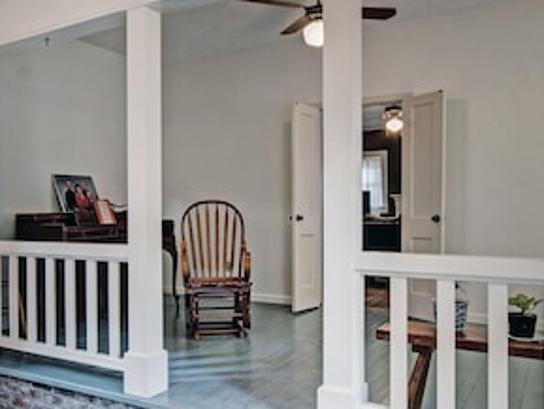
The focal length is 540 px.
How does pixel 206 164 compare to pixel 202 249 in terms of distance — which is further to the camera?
pixel 206 164

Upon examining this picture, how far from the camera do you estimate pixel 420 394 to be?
2.51 m

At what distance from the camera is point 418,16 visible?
4833 mm

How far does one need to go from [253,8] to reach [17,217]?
255 cm

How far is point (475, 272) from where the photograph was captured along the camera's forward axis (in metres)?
2.07

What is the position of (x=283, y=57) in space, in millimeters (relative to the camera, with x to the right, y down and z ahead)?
(95, -1493, 5483)

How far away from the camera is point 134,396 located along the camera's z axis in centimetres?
276

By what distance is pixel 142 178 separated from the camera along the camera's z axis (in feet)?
9.26

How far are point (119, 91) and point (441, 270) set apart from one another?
13.8 ft

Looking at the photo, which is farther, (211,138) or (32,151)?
(211,138)

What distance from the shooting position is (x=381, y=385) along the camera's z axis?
3.11 m

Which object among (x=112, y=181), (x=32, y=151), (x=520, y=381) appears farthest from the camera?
(x=112, y=181)

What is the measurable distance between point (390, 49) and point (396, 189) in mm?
5583

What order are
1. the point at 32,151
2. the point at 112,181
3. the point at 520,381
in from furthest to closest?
the point at 112,181, the point at 32,151, the point at 520,381

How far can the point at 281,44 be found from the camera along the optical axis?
17.9 ft

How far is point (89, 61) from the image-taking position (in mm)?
5054

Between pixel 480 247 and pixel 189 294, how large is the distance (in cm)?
251

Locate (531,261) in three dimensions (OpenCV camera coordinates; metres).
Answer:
(0.92, 0.20, 1.99)

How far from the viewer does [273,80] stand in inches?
218

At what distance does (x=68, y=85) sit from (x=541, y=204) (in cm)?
418

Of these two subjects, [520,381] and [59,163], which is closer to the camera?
[520,381]

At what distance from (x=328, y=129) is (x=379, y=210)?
8.08m

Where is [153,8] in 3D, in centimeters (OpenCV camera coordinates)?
(-64, -105, 284)
